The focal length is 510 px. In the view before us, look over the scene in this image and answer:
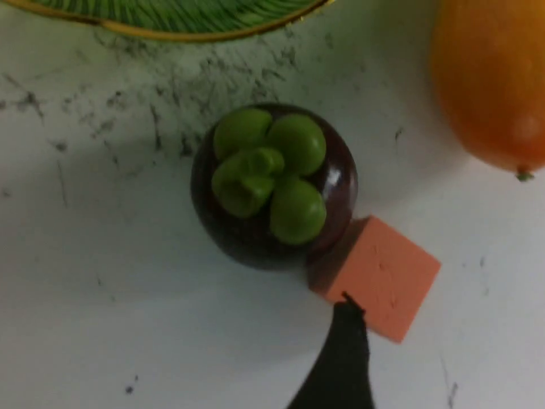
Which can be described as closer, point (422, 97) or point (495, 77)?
point (495, 77)

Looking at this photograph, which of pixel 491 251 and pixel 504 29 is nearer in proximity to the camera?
pixel 504 29

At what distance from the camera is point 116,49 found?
0.220 metres

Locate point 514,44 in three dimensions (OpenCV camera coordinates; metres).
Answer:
(0.088, -0.059, 0.183)

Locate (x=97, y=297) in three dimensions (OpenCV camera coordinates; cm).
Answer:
(-7.0, 3.8, 21.4)

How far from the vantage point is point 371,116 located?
9.25 inches

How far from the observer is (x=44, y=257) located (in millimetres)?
213

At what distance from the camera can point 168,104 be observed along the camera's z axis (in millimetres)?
221

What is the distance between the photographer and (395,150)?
23.5 cm

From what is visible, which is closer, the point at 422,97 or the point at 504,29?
the point at 504,29

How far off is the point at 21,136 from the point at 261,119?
0.110 metres

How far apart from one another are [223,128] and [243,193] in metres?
0.025

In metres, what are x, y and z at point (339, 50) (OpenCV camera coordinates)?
(0.031, -0.070, 0.234)

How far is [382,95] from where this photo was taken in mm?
237

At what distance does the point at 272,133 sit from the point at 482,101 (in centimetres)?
8.4

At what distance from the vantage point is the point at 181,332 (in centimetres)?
21.6

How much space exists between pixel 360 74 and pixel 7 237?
0.164 meters

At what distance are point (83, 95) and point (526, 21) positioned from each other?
0.576 ft

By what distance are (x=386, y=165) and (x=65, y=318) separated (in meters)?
0.150

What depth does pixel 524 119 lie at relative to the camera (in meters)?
0.183

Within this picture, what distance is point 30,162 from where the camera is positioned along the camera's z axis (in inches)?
8.49
